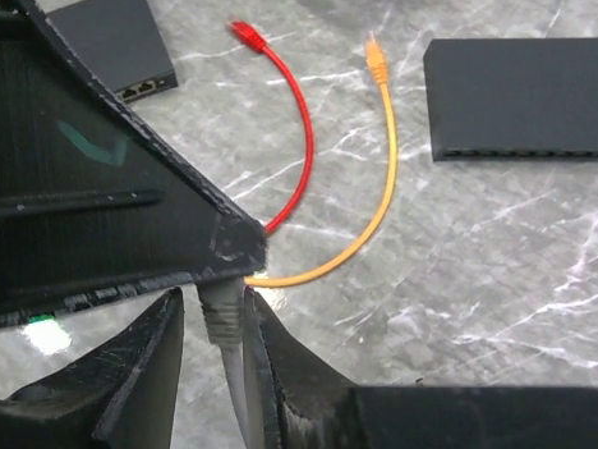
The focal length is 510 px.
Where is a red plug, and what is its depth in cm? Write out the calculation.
Location: (245, 32)
Edge pixels: (234, 20), (263, 49)
Size in the image = sqrt((263 - 234)**2 + (49 - 20)**2) = 41 px
Physical size ~ 3.8 cm
Distance = focal length * physical size / size in the image = 510 * 3.8 / 41 = 47.3 cm
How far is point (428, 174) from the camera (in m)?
0.407
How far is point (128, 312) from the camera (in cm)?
39.0
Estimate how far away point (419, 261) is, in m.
0.388
